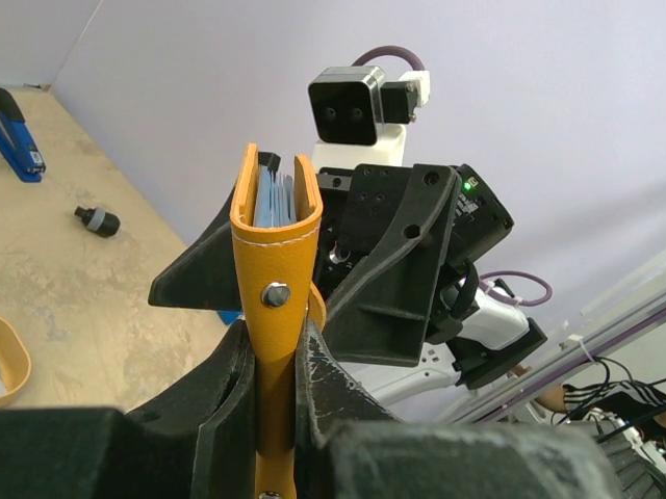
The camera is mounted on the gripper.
The difference in camera distance, pixel x=487, y=78 minus pixel x=44, y=364, is 9.6 inches.
Comparing pixel x=193, y=178 with pixel x=72, y=291, the object at greater depth is pixel x=193, y=178.
From the camera's viewpoint, the closer of pixel x=628, y=173 and pixel x=639, y=351 is pixel x=628, y=173.
Measured in 3D, the distance from pixel x=117, y=96 to pixel x=44, y=364 is 22.6 inches.
Pixel x=117, y=96 has a depth from the camera of 33.7 inches.
